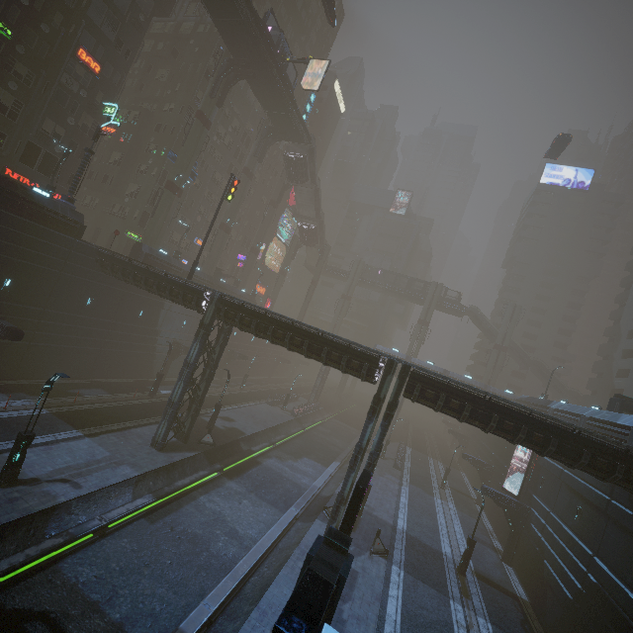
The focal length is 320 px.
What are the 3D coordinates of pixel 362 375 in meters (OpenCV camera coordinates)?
(2.74, 3.51, 18.86)

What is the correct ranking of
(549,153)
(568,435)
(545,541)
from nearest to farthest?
1. (568,435)
2. (545,541)
3. (549,153)

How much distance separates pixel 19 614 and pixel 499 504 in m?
30.4

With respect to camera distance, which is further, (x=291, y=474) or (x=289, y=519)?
(x=291, y=474)

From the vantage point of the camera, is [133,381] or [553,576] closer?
[553,576]

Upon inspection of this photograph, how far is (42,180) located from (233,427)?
101 feet

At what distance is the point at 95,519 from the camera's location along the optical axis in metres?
15.2

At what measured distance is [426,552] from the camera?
898 inches

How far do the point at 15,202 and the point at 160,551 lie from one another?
2419 centimetres

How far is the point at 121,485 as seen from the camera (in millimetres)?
17953

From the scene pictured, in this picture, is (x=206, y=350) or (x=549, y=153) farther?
(x=549, y=153)

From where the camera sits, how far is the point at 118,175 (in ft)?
132

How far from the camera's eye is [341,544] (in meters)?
13.3

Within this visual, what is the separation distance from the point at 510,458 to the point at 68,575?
1491 inches

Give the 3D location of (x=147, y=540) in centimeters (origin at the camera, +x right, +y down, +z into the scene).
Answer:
(-856, 1137, 1606)

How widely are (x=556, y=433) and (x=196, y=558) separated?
19009mm

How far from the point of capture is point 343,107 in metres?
78.7

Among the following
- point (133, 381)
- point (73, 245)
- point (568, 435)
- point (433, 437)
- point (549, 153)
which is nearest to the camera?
point (568, 435)

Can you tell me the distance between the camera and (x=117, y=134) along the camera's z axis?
44.2 metres

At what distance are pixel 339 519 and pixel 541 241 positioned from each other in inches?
3039

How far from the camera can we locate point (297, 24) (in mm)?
55312

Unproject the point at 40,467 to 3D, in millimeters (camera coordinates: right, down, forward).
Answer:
(-14535, 7930, 16641)

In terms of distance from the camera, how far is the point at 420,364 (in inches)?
1986
